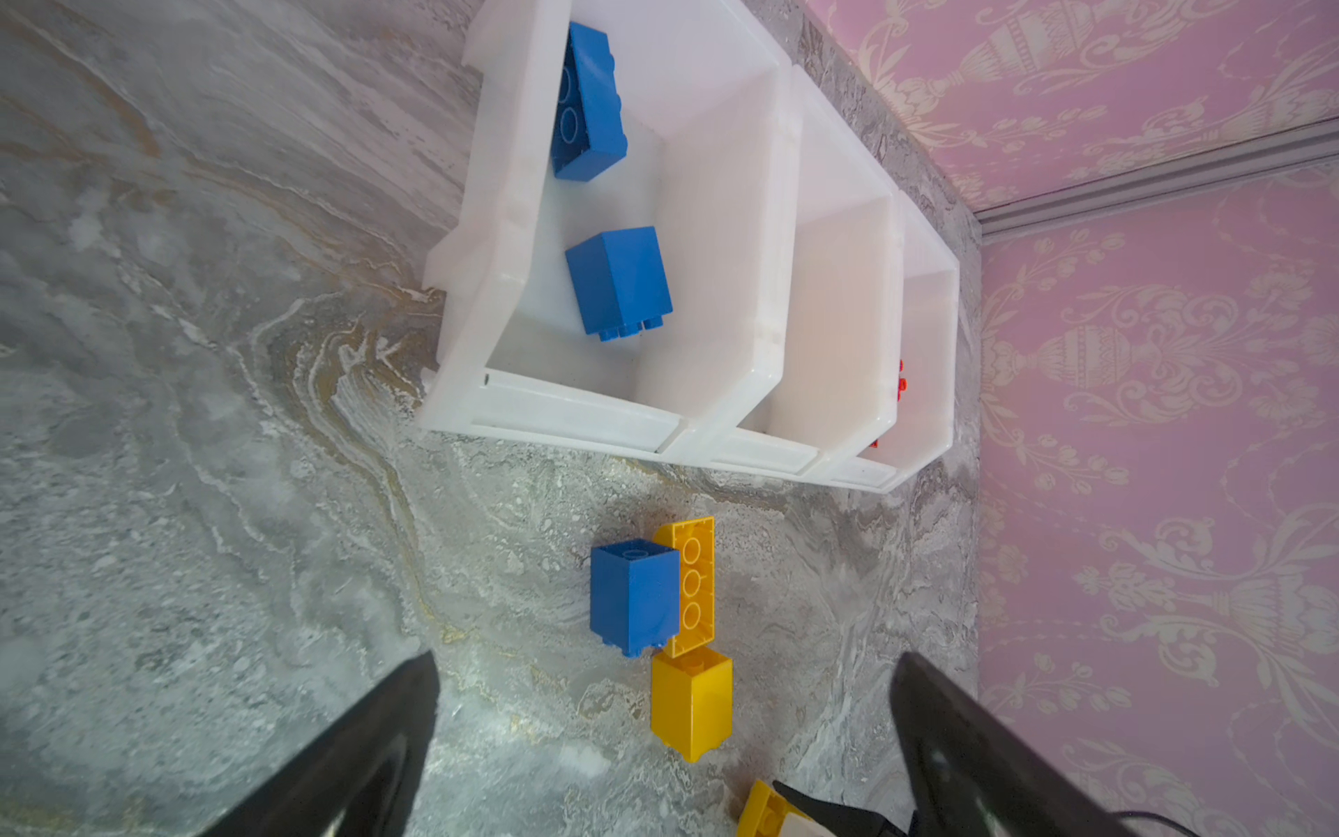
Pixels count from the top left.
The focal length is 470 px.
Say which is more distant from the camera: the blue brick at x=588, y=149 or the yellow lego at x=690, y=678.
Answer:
The yellow lego.
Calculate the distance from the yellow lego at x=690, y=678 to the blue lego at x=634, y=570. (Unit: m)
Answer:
About 0.069 meters.
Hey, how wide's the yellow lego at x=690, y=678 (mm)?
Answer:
About 43 millimeters.
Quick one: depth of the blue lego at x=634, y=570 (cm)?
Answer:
About 21.3 centimeters.
